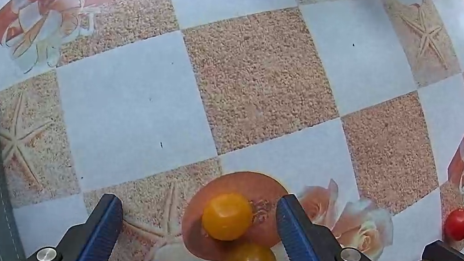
Q1. Do you know how wide the yellow tomato at column 227, row 216 is?
A1. ~2.1 centimetres

